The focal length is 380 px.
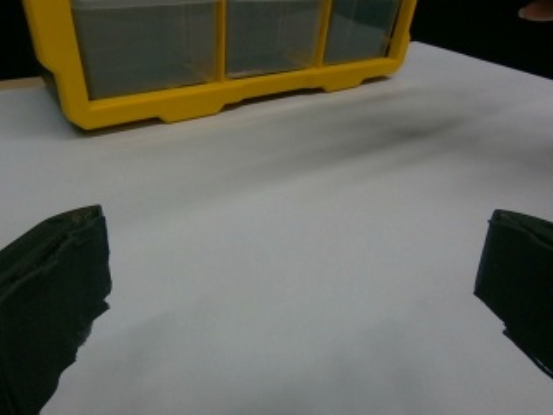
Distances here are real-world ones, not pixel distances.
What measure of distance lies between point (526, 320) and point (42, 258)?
0.096 meters

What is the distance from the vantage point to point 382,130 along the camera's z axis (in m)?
0.348

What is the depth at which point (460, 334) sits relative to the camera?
0.573 feet

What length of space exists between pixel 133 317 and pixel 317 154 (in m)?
0.189

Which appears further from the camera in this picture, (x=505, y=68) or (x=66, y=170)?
(x=505, y=68)

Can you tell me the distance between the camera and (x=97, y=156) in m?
0.259

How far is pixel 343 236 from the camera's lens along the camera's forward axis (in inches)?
8.67

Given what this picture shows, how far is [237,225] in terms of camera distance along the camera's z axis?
0.217 m

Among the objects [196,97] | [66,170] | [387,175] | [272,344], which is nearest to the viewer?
[272,344]

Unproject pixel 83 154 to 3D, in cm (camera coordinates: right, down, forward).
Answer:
(-13.7, -3.8, 25.9)

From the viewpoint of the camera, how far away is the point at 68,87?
255 millimetres

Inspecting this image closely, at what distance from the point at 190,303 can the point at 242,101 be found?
9.80 inches

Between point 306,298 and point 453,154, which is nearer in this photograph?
point 306,298

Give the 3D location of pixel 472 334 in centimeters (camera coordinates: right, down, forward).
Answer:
(8.9, 5.8, 17.5)

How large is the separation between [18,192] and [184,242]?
111 mm

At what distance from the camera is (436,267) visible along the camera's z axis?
8.24 inches

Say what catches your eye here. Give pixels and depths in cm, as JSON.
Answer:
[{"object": "organizer", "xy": [151, 99], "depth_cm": 29.7}]

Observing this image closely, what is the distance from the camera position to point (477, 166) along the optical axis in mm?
311
